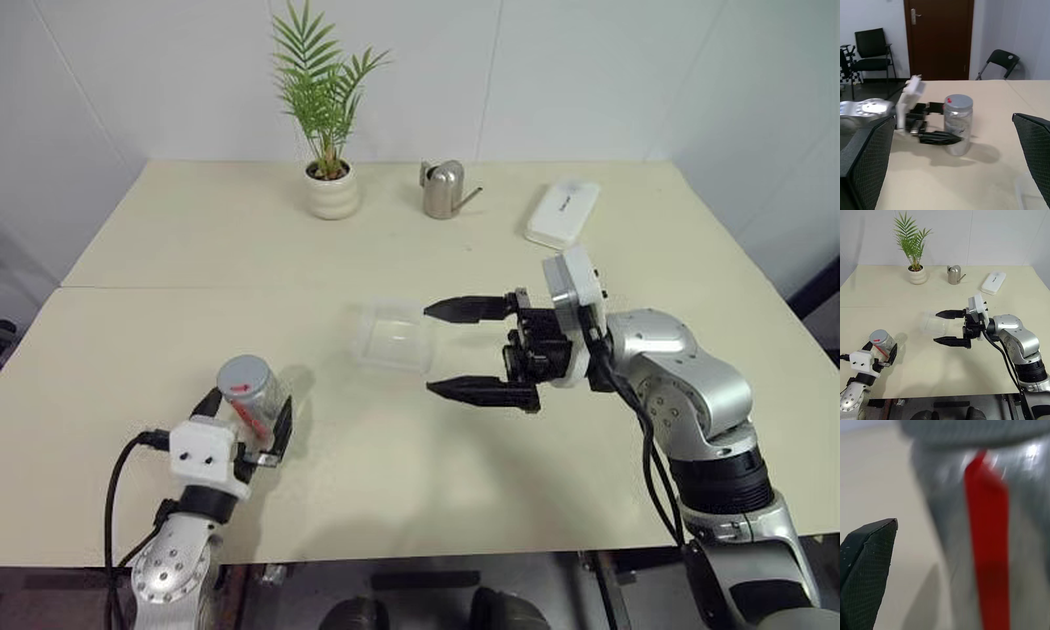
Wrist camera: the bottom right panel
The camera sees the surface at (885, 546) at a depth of 8.9 cm.
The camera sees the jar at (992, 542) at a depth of 6.3 cm.
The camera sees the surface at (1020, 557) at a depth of 6.7 cm.
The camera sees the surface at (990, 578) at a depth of 7.0 cm.
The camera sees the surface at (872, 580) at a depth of 7.6 cm.
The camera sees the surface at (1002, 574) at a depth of 6.8 cm.
